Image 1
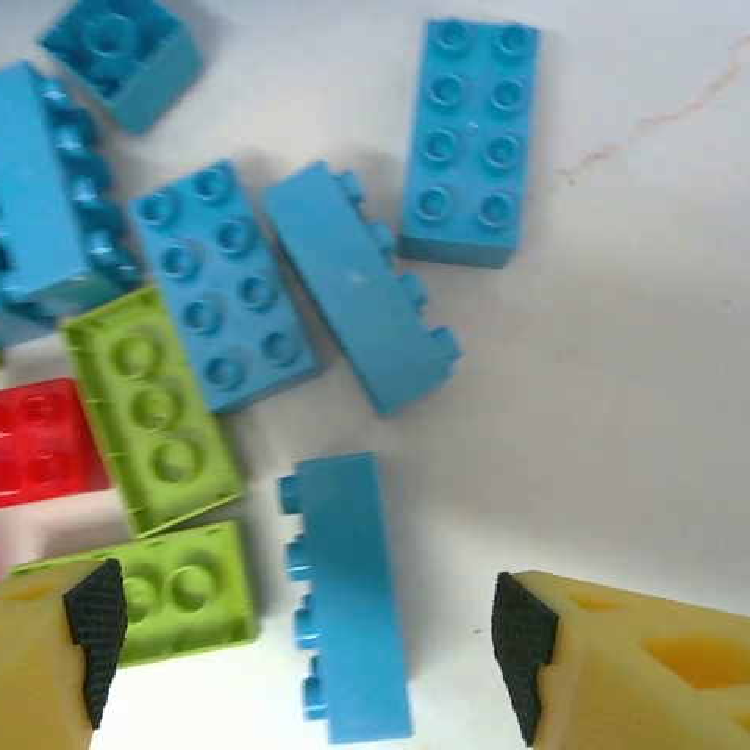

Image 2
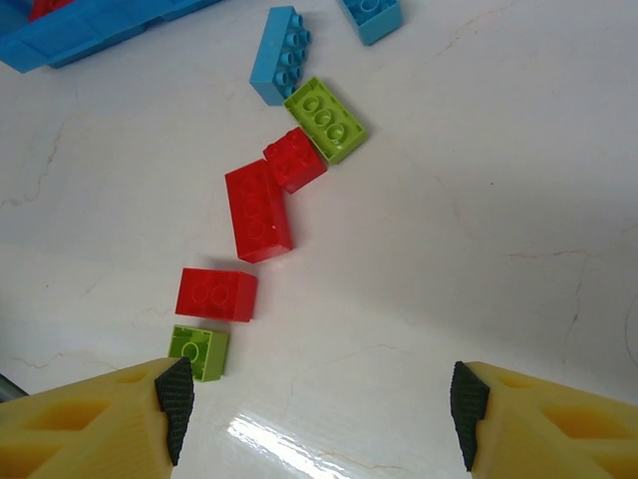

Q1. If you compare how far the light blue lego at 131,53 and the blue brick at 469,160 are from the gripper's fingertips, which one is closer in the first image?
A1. blue brick

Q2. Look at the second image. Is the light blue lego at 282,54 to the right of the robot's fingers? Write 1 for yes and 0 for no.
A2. 0

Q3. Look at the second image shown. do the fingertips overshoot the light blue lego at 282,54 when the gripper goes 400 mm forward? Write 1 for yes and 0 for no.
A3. 1

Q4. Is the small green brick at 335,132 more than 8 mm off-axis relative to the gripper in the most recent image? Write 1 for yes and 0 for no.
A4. 1

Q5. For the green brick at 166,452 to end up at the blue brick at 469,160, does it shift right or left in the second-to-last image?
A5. right

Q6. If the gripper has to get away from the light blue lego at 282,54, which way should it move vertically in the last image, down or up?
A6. down

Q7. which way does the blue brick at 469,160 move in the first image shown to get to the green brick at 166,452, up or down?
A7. down

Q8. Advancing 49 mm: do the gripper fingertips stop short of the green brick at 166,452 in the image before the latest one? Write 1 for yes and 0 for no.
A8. 1

